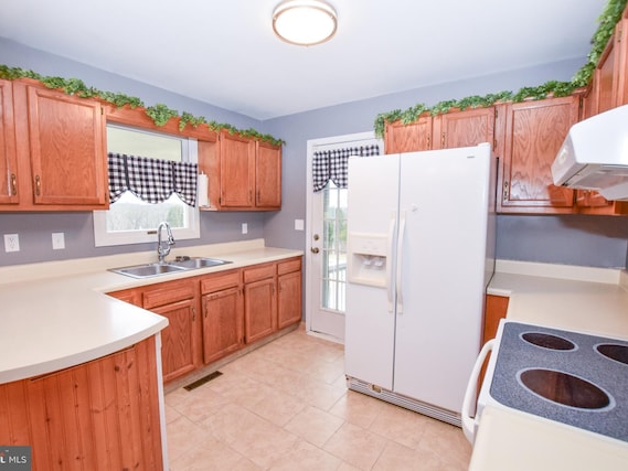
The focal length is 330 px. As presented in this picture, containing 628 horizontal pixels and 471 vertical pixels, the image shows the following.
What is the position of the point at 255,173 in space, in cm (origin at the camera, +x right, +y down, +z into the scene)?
(-63, -66, 344)

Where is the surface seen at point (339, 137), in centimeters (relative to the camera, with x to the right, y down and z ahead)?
(26, -102, 339)

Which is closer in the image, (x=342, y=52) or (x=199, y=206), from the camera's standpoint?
(x=342, y=52)

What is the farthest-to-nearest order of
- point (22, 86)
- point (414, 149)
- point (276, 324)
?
point (276, 324) > point (414, 149) > point (22, 86)

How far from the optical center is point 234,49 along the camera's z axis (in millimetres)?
2201

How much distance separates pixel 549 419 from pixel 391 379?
5.34 feet

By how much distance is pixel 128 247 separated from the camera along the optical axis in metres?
2.70

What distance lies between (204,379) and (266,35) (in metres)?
2.60

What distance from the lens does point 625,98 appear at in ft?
4.36

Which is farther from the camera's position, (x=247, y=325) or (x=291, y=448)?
(x=247, y=325)

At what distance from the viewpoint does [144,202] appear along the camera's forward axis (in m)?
2.83

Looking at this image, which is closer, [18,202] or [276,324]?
[18,202]

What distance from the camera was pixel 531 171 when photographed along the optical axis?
7.57ft

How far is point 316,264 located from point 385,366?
1497 millimetres

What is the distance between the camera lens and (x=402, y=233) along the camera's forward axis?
2.19 metres

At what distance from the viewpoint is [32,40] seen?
6.74 ft

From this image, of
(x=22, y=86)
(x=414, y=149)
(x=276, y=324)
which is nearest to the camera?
(x=22, y=86)

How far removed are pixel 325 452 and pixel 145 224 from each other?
2.29 meters

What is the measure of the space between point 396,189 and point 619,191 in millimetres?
1246

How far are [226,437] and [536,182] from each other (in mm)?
2665

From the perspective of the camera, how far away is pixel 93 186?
2193 mm

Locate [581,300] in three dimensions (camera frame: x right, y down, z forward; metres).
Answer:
(1.53, 0.37, 1.89)

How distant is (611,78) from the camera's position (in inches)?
60.0
